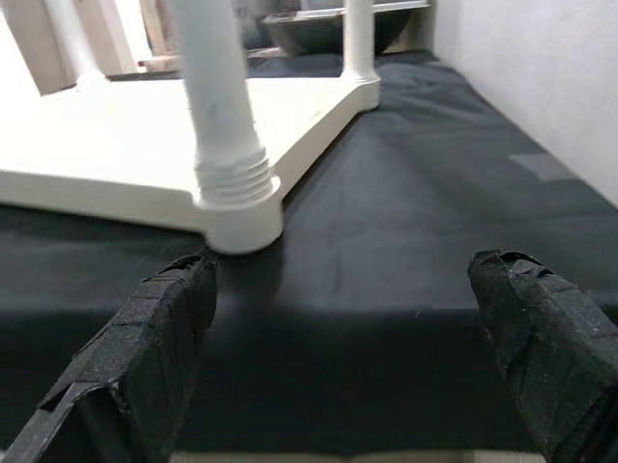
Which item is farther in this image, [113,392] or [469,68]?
[469,68]

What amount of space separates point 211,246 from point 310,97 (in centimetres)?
30.1

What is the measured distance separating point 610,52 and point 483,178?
15.9 centimetres

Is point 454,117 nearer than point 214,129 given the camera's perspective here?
No

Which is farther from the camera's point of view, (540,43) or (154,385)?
(540,43)

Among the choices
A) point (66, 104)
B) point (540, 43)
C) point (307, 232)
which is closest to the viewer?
point (307, 232)

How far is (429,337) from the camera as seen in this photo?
17.1 centimetres

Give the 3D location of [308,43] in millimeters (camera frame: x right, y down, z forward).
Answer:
(-2, -404, 849)

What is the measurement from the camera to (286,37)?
0.88m

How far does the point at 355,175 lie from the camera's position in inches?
12.43

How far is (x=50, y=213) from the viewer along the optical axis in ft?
0.94

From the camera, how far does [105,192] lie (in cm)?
25.8

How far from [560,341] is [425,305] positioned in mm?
112

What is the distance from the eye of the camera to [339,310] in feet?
0.59

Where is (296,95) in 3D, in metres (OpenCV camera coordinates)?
(-0.015, -0.165, 0.481)

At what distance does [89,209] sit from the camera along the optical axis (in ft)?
0.88

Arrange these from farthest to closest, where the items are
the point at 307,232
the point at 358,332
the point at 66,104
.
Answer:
the point at 66,104 → the point at 307,232 → the point at 358,332

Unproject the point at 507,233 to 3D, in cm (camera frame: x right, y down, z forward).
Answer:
(11.7, 0.4, 22.9)

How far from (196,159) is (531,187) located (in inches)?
9.08

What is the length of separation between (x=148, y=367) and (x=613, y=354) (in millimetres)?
76

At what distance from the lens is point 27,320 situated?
7.56 inches

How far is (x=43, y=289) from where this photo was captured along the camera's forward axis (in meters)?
0.21

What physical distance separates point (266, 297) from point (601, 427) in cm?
14.7
